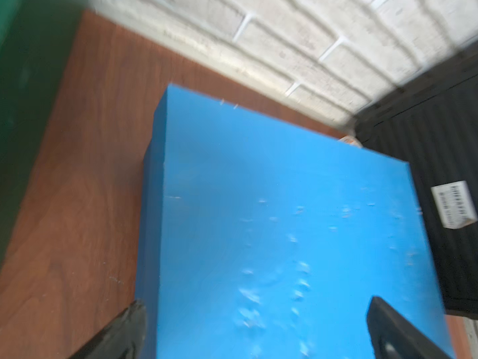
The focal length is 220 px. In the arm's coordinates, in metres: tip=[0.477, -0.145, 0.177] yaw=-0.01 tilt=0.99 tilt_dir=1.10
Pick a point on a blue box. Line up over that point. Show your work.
Blue box: at (282, 230)
Where the gripper would land: (210, 293)
Offset right in the image ≈ 0.059 m
Offset up in the image ≈ 0.040 m
Image right, in the arm's axes = (cos(yaw), sin(yaw)) = (cos(-0.01), sin(-0.01)) = (1.000, -0.010)
Image up, in the arm's axes = (-sin(yaw), cos(yaw)) = (0.010, 1.000)
Move = offset right × image right + offset up × image up = 0.059 × (1.000, -0.010) + 0.040 × (0.010, 1.000) = (0.059, 0.039) m
Target = tip + move = (0.477, -0.145) + (0.059, 0.039) = (0.536, -0.106) m
Distance to move = √(0.059² + 0.039²) = 0.071 m
Lined up to begin with (within 0.02 m)? 0.071 ≥ 0.02, so no
